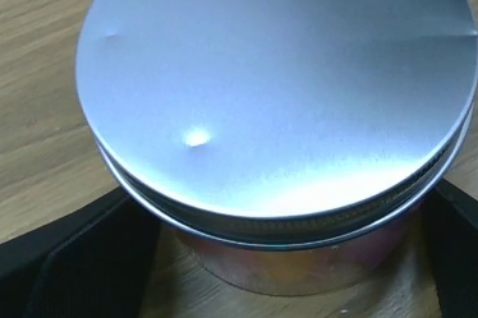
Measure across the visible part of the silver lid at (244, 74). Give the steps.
Real size ≈ 7.6 cm
Opposite edges: (77, 74), (477, 74)
Size in pixels = 477 - 77 = 400 px
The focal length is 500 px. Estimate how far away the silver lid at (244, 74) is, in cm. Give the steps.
Distance = focal length * real size / size in pixels = 500 * 7.6 / 400 = 9.5 cm
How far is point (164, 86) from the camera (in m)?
0.094
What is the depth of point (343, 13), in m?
0.101
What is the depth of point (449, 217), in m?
0.121
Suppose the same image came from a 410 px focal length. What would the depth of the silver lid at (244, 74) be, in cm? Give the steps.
Distance = focal length * real size / size in pixels = 410 * 7.6 / 400 = 7.8 cm
